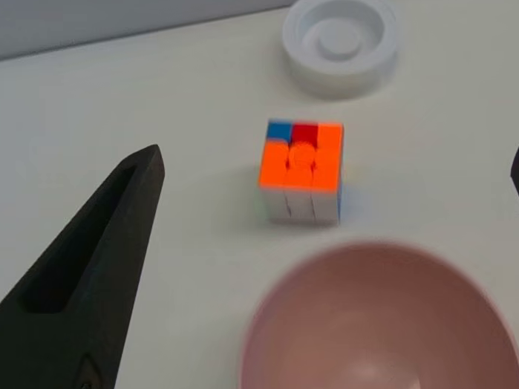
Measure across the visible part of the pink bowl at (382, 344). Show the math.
True size ~ 14.4 cm
Edge pixels: (245, 339), (511, 335)
Size in pixels = sqrt((511 - 245)**2 + (339 - 335)**2) = 266 px
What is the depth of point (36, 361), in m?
0.066
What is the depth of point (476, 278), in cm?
34.3
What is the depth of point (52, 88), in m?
0.459
